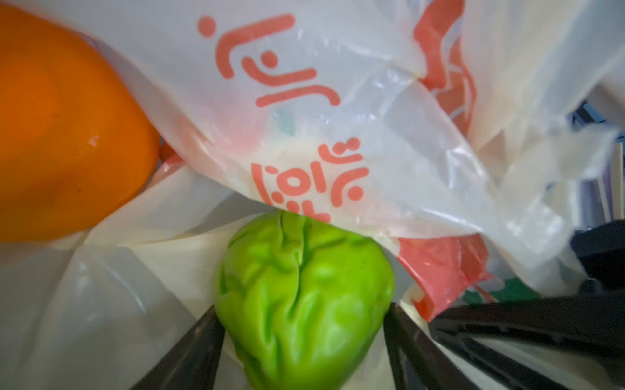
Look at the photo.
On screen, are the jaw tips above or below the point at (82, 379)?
The jaw tips appear above the point at (82, 379) in the picture.
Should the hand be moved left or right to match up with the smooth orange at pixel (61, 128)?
Going by the photo, left.
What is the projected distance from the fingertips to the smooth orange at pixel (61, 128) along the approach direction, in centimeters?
Close to 1.1 centimeters.
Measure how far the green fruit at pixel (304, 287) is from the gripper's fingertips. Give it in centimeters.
Close to 3.3 centimeters.
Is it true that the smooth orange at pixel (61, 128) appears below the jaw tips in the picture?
No.
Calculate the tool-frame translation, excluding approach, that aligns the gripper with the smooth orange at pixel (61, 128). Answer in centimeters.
Shift 7.8 centimeters to the left and 7.3 centimeters up.
